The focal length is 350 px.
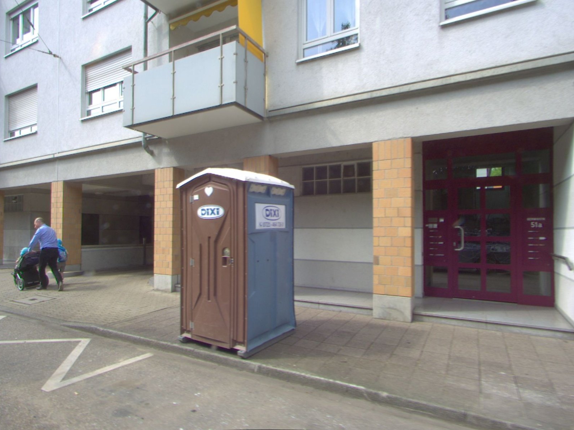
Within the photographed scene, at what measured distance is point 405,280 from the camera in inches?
222

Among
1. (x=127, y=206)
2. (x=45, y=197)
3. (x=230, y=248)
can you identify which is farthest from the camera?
(x=127, y=206)

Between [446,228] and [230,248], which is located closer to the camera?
[230,248]

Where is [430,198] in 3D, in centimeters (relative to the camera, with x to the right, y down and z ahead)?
(335, -37, 849)

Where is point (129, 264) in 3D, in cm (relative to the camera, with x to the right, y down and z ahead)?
(-558, 169, 1214)

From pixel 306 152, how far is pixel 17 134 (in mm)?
11527

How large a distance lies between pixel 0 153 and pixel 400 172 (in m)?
13.6

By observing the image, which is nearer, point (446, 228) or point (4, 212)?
point (446, 228)

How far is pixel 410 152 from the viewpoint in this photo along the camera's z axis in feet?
18.6

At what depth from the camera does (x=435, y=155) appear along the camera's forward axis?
22.9 ft

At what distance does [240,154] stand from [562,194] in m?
5.49

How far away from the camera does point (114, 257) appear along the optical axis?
11599 mm

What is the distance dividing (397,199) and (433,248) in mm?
1777

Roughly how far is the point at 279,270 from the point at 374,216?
3266 mm

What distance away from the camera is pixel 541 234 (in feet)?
20.3

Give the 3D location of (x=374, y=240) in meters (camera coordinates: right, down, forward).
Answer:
(1.76, 0.51, 7.23)

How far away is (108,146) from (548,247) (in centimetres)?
976

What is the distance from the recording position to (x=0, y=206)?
1235 centimetres

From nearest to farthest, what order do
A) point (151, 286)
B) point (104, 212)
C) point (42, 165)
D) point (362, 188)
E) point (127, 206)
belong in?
point (362, 188) < point (151, 286) < point (42, 165) < point (104, 212) < point (127, 206)

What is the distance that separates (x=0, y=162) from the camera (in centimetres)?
1198

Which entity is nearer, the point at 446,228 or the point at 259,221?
the point at 259,221

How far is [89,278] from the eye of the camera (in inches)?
374

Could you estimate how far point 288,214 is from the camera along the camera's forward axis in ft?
16.1
